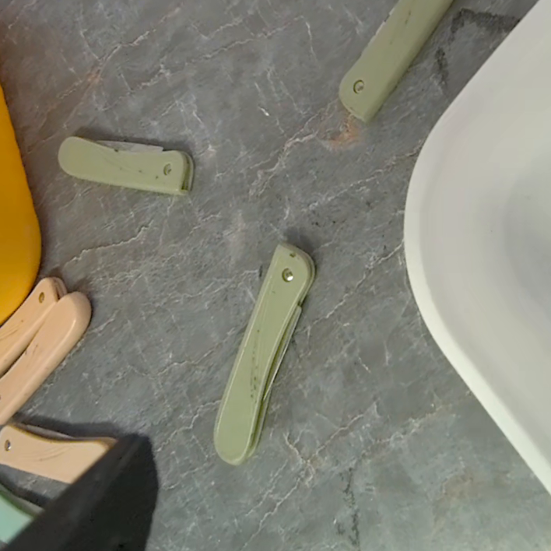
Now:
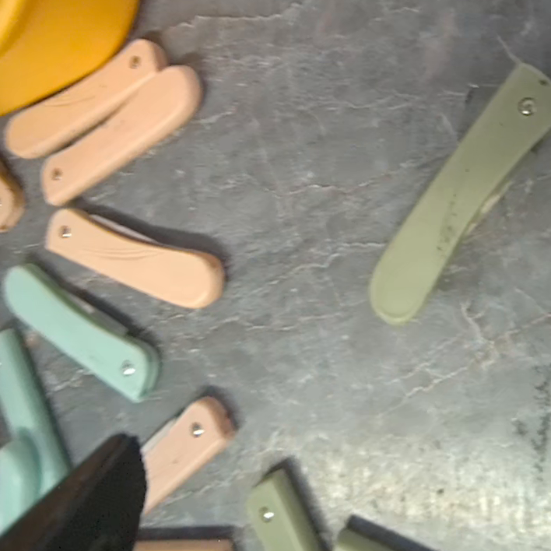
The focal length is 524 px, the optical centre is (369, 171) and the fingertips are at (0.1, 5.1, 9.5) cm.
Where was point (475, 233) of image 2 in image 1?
[280, 376]
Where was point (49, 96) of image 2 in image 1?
out of view
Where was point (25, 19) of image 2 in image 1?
out of view
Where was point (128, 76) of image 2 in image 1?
[38, 309]
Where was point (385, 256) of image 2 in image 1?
[220, 410]
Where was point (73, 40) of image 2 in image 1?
out of view
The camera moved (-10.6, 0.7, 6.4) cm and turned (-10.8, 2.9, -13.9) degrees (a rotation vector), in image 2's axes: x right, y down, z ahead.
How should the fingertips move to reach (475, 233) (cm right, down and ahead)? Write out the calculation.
Same point in image 1: (280, 376)
Lens distortion: small
With the camera's turn undone = (280, 376) rotated by (10.8, -2.9, 13.9) degrees = (224, 242)
Shift in x = 224 − 475 = -251 px
Pixels from centre = 224 − 369 = -145 px
Depth = (focal length × move right − pixels from centre × move ahead) / shift = (524 × (-10.6) − (-145) × 6.4) / (-251) = (-5554.4 − (-928)) / (-251) = -4626.4 / (-251) = 18.4 cm
Right of the camera = (x − centre x) × depth / focal length = (475 − 369) × 18.4 / 524 = 3.7 cm
Down from the camera = (y − centre y) × depth / focal length = (233 − 171) × 18.4 / 524 = 2.2 cm
Offset = (right, down, depth) − fingertips = (3.7, 2.2, 18.4) − (0.1, 5.1, 9.5) = (3.6, -2.9, 8.9) cm
Between the fingers? no
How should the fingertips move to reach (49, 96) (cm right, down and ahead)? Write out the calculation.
Same point in image 1: out of view, so can't triangulate
Depth ≈ 25.3 cm
Right of the camera ≈ -15.5 cm
Down from the camera ≈ -3.3 cm
Offset = (right, down, depth) − fingertips = (-15.5, -3.3, 25.3) − (0.1, 5.1, 9.5) = (-15.6, -8.4, 15.8) cm
Between the fingers? no
